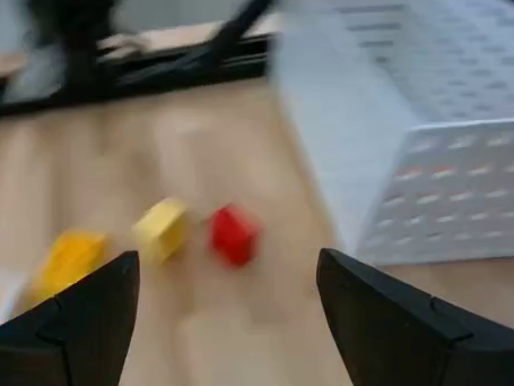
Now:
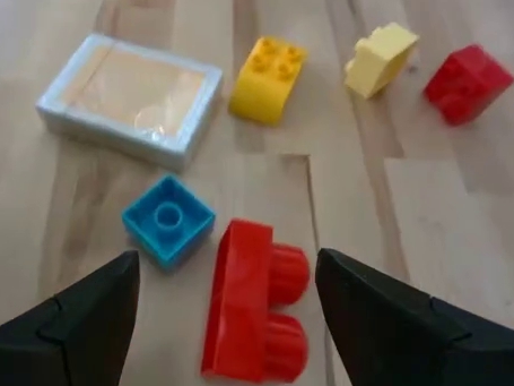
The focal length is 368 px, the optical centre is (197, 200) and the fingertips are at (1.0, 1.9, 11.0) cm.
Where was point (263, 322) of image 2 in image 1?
out of view
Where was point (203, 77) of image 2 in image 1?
[4, 288]
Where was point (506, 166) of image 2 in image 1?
[280, 297]
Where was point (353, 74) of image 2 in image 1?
[140, 247]
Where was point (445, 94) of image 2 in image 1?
[220, 245]
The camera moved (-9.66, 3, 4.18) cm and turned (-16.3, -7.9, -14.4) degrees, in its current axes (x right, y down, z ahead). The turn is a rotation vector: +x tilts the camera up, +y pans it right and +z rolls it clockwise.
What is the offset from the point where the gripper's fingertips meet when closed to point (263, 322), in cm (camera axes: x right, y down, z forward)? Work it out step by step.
Same point in image 1: out of view, so can't triangulate
Depth: about 14.1 cm
Right of the camera = (x - centre x) * depth / focal length = (263 - 197) * 14.1 / 368 = 2.5 cm
Down from the camera = (y - centre y) * depth / focal length = (322 - 200) * 14.1 / 368 = 4.7 cm
Offset = (right, down, depth) - fingertips = (2.5, 4.7, 14.1) - (1.0, 1.9, 11.0) = (1.5, 2.8, 3.1) cm
If I closed now, would that point be between the fingertips? no
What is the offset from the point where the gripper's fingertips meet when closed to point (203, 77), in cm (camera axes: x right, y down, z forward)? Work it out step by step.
Same point in image 1: (4, 288)
Lens distortion: small
With the camera's turn undone = (4, 288) rotated by (16.3, 7.9, 14.4) degrees = (64, 140)
Disparity in x = 64 - 203 = -139 px
Pixels from centre = 64 - 197 = -133 px
Depth = (focal length * move right - pixels from centre * move ahead) / disparity = (368 * (-9.66) - (-133) * 4.18) / (-139) = (-3554.88 - (-555.94)) / (-139) = -2998.94 / (-139) = 21.6 cm
Right of the camera = (x - centre x) * depth / focal length = (203 - 197) * 21.6 / 368 = 0.4 cm
Down from the camera = (y - centre y) * depth / focal length = (77 - 200) * 21.6 / 368 = -7.2 cm
Offset = (right, down, depth) - fingertips = (0.4, -7.2, 21.6) - (1.0, 1.9, 11.0) = (-0.6, -9.1, 10.6) cm
If I closed now, would that point be between the fingertips? no
